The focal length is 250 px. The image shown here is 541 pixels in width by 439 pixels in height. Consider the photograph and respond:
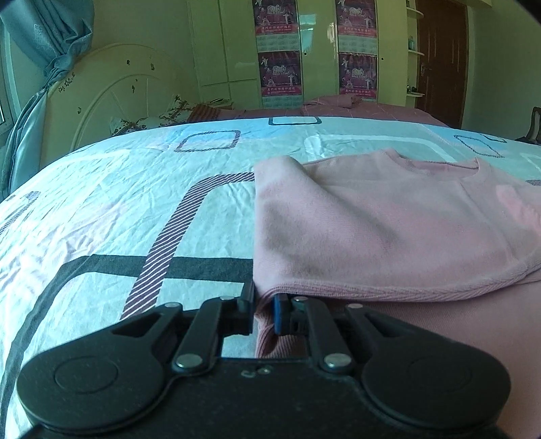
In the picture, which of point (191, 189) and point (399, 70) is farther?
point (399, 70)

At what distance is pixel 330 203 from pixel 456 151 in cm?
35.2

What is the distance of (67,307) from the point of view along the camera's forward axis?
149 mm

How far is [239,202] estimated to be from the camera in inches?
10.02

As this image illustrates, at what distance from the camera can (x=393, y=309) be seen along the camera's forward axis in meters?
0.134

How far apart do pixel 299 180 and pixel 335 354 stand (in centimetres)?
18.8

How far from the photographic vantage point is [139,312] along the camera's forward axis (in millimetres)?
151

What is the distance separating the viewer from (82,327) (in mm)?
137

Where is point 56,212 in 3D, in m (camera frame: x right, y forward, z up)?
(-0.292, 0.264, 0.023)

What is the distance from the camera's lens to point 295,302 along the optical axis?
0.351 feet

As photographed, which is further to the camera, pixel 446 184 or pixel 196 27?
pixel 196 27

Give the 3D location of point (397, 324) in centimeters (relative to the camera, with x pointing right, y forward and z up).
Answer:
(4.7, 7.7, -3.4)

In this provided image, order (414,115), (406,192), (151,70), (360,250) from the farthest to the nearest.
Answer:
1. (414,115)
2. (151,70)
3. (406,192)
4. (360,250)

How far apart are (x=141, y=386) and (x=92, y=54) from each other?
126.6 centimetres

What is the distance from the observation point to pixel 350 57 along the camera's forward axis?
1.873 m

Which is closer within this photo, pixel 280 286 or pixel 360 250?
pixel 280 286

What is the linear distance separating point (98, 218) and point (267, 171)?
0.202m

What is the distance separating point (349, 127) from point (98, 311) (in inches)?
18.66

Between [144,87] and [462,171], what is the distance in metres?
1.526

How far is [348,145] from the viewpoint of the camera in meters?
0.363

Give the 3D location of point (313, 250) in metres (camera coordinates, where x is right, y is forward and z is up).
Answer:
(0.034, 0.171, -0.015)

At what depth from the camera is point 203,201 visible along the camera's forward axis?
261 millimetres

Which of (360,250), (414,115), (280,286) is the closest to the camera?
(280,286)
